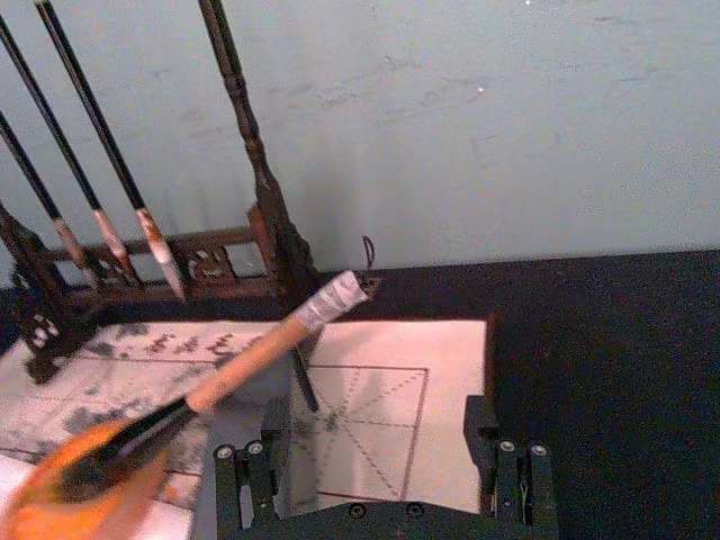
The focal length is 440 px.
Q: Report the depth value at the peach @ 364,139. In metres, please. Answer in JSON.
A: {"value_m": null}
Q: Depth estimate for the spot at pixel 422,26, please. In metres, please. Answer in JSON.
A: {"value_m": 0.326}
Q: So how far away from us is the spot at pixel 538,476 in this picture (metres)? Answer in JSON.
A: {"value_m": 0.121}
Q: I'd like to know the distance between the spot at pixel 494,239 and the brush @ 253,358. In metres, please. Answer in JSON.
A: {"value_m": 0.268}
